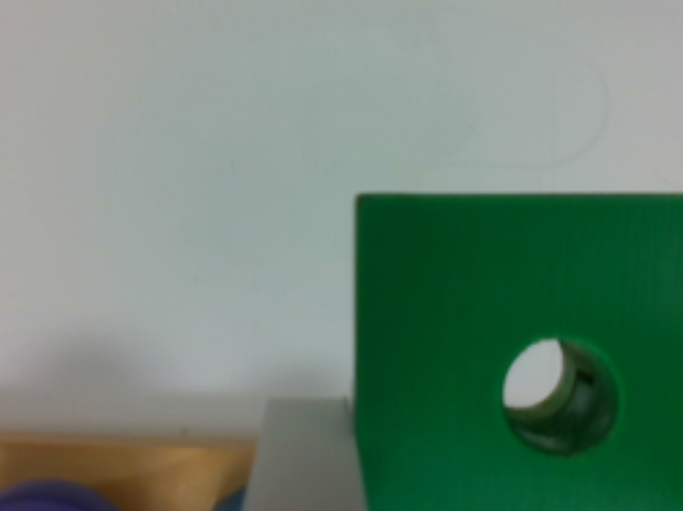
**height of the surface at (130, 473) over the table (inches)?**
Roughly 0.8 inches

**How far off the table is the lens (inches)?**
Roughly 14.4 inches

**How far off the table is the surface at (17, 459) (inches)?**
Roughly 0.7 inches

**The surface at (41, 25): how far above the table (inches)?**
Roughly 0.0 inches

